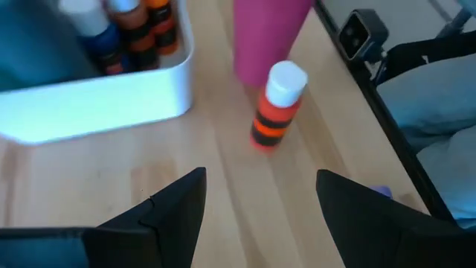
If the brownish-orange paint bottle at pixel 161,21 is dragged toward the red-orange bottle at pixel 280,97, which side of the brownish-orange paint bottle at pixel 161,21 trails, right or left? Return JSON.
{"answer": "left"}
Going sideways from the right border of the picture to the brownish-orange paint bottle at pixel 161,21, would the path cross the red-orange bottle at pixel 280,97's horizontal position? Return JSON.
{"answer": "yes"}
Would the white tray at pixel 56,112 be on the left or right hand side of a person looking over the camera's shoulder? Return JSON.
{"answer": "left"}
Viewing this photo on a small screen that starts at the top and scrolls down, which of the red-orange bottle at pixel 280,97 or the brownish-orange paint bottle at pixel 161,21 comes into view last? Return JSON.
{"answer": "the red-orange bottle"}
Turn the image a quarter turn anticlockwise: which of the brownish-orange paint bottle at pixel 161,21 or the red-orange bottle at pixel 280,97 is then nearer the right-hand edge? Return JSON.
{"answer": "the red-orange bottle"}
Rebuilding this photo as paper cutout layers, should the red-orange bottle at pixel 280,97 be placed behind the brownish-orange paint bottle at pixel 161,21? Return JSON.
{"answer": "no"}
